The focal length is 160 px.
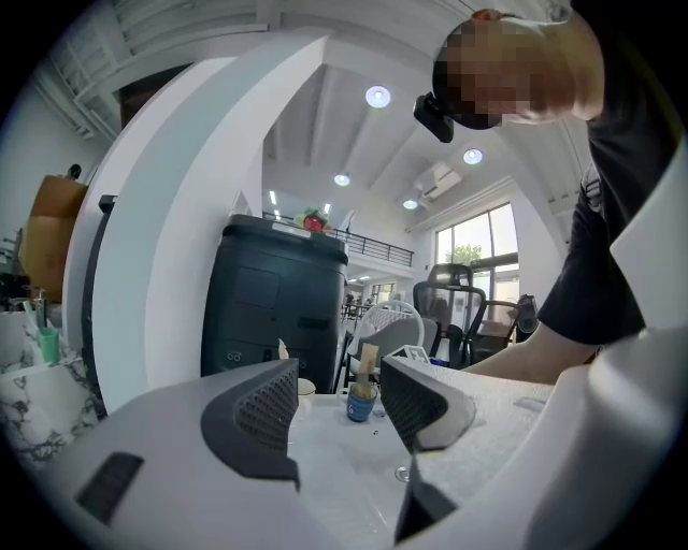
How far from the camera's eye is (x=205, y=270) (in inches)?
14.92

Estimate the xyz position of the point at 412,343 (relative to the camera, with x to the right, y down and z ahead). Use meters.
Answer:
(0.313, 0.308, 0.679)

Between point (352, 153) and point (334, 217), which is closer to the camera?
point (352, 153)

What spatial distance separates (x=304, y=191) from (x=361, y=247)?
3.108m

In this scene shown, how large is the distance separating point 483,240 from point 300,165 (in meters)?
6.902

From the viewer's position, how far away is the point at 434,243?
592.2 centimetres

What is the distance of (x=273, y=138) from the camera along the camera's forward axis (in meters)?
4.260

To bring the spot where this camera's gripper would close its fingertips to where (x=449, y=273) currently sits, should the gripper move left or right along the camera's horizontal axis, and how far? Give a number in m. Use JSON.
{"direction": "right", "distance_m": 0.724}

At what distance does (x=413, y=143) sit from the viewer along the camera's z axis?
12.421 ft

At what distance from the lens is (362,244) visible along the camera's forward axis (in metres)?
6.445

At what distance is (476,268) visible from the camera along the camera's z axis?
4.289m

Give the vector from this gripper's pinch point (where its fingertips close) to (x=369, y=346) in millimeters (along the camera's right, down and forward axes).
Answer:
(71, 164, 364)

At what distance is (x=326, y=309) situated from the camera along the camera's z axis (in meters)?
0.604

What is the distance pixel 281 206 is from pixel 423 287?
6.378 m

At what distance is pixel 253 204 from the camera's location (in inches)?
89.42

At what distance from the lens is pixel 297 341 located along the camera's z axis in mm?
541

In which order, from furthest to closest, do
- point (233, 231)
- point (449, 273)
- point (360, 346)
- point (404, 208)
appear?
1. point (404, 208)
2. point (449, 273)
3. point (360, 346)
4. point (233, 231)

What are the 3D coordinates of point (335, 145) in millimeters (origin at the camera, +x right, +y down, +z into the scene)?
(-258, -4370, 4557)

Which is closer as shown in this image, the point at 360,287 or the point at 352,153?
the point at 352,153

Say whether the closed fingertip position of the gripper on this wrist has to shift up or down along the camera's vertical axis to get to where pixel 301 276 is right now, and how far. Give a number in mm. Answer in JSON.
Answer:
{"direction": "up", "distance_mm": 51}

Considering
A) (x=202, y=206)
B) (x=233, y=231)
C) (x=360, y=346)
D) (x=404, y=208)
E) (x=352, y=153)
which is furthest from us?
(x=404, y=208)

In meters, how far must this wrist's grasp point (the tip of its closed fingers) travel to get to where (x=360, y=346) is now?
0.722

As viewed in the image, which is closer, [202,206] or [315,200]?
[202,206]

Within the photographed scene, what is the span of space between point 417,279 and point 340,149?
5.802m

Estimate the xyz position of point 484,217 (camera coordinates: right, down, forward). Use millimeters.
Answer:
(4528, -1893, 4099)

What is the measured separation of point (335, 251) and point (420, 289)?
777 millimetres

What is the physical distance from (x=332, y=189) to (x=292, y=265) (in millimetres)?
6205
